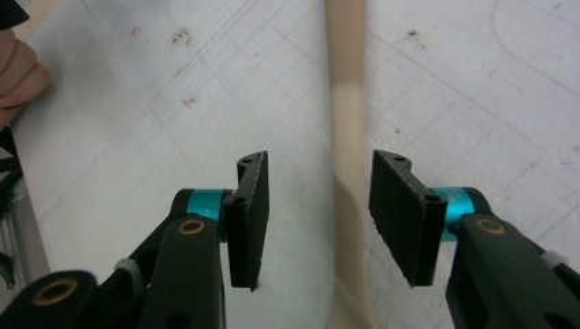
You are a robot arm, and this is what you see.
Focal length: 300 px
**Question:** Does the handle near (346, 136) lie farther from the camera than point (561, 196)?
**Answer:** yes

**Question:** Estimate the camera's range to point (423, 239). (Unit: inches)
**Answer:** roughly 2.9 inches

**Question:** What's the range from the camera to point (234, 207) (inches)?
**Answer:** roughly 2.8 inches

